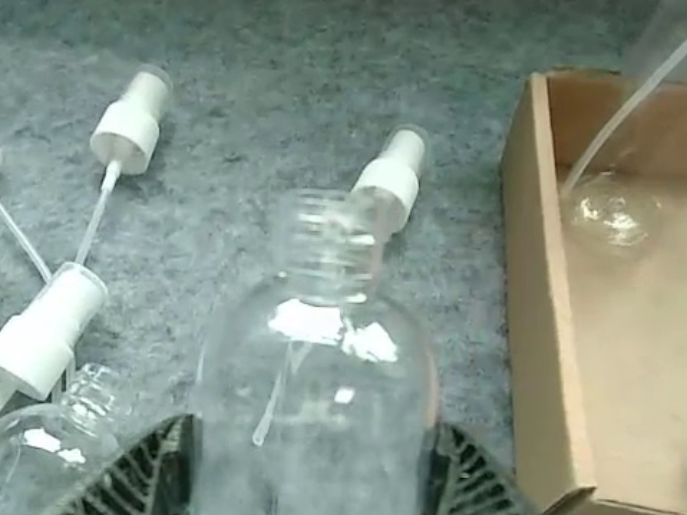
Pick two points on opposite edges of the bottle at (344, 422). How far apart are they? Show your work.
Physical size ≈ 4.1 cm
Opposite edges: (200, 418), (433, 425)
Apparent size = √((433 - 200)² + (425 - 418)²) = 233 px
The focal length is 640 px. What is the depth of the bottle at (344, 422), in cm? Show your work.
Depth = focal length · physical size / apparent size = 640 · 4.1 / 233 = 11.3 cm
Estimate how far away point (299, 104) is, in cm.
28.1
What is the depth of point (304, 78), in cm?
29.0
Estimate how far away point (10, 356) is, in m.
0.19
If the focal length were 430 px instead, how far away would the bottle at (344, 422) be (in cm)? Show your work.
Depth = focal length · physical size / apparent size = 430 · 4.1 / 233 = 7.6 cm
